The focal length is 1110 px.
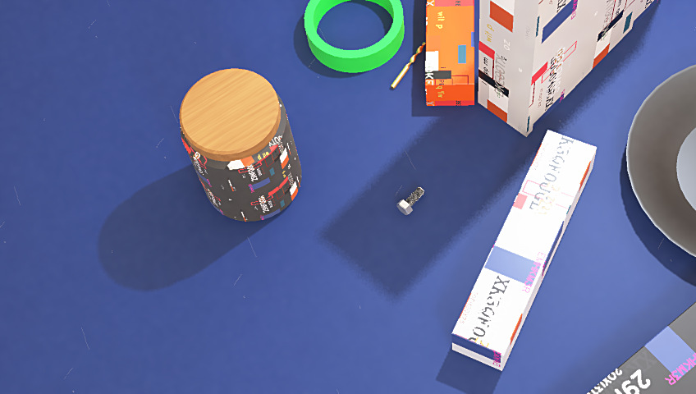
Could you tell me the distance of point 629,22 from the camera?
1009 millimetres

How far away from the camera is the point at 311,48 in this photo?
104.3 cm

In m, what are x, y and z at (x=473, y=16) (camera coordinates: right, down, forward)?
(0.120, -0.172, 1.049)

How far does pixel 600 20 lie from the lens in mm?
941

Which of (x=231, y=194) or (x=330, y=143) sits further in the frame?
(x=330, y=143)

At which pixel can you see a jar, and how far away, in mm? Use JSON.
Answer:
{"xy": [240, 144], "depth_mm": 867}

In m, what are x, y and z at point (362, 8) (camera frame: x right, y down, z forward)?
(0.014, -0.182, 1.065)

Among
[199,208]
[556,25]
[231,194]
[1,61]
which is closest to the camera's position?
[556,25]

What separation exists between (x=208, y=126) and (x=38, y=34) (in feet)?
1.001

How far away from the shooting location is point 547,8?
0.830 m

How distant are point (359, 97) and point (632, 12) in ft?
0.844

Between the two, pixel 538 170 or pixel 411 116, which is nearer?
pixel 538 170

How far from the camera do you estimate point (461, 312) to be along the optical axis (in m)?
0.914

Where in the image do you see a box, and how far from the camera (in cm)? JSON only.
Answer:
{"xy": [523, 250], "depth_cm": 89.2}

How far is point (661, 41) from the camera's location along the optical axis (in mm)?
1016

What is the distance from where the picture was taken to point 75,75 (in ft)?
3.482

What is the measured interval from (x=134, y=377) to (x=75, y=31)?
14.42 inches

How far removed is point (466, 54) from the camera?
38.84 inches

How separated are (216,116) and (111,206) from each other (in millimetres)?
171
